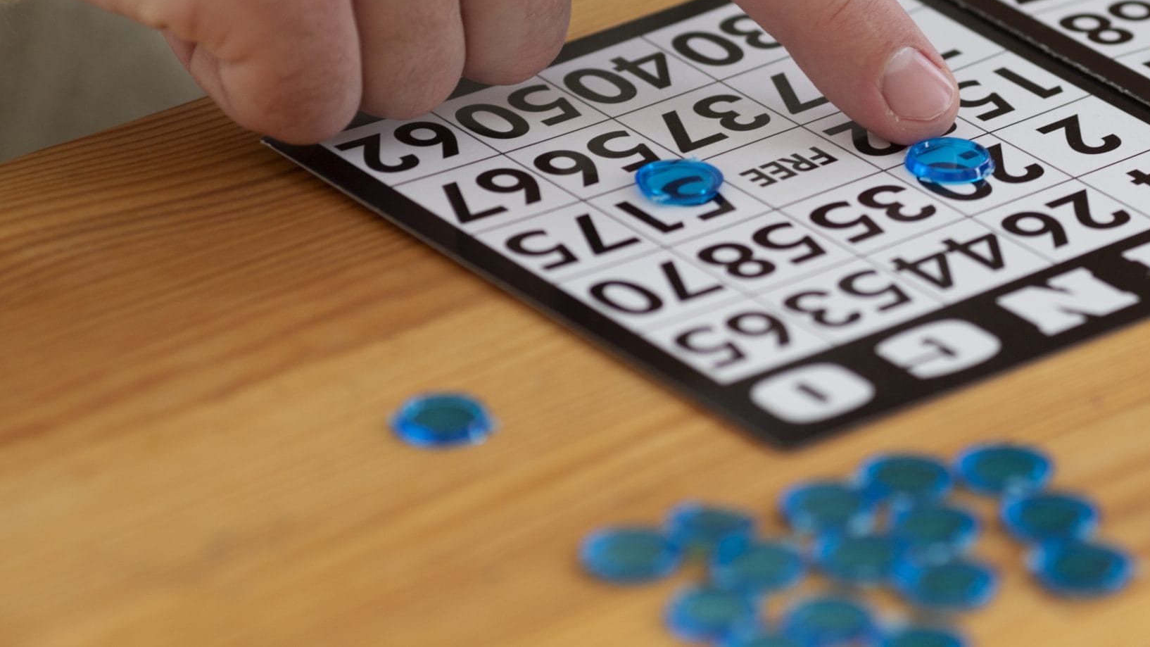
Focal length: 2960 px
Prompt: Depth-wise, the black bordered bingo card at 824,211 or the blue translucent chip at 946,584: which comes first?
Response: The blue translucent chip

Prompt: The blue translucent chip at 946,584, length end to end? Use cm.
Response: ~1.6 centimeters

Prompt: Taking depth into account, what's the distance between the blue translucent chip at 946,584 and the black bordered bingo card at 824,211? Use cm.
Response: ~10.4 centimeters

